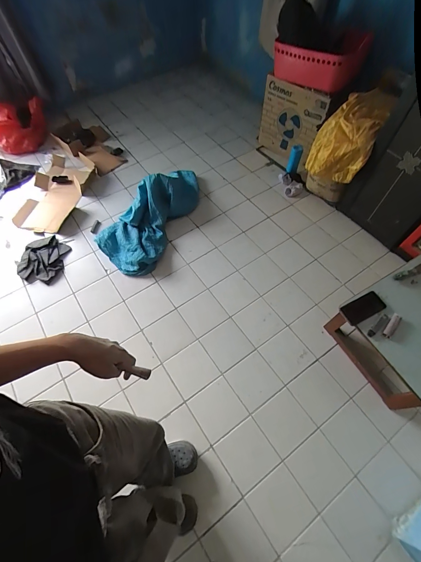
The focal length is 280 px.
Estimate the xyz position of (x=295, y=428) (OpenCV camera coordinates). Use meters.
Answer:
(0.351, 0.606, 1.135)

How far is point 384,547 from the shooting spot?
0.96m

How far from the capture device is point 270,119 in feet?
6.37

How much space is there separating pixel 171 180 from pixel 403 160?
1247mm

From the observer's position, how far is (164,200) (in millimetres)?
1707

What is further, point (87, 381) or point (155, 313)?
point (155, 313)

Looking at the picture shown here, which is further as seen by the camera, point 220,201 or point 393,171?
point 220,201

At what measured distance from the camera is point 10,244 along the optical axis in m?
1.70

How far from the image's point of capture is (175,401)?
1.21 meters

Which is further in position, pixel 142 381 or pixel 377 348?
pixel 142 381

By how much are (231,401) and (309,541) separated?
20.57 inches

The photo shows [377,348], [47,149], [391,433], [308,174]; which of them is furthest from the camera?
[47,149]

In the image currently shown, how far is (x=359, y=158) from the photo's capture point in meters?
1.42

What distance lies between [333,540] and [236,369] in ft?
2.17

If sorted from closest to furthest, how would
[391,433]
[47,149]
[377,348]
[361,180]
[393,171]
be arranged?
[377,348]
[391,433]
[393,171]
[361,180]
[47,149]

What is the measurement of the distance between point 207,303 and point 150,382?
18.41 inches

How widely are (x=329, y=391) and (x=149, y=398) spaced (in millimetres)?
786

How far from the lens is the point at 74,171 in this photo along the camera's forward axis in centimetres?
206.6

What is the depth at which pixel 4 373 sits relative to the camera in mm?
348

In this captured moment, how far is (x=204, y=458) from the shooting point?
1.09 m

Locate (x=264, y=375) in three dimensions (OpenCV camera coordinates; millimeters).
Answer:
(243, 426, 1243)

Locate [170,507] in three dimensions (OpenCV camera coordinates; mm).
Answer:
(-95, 534, 653)

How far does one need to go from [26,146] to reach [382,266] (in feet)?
8.58
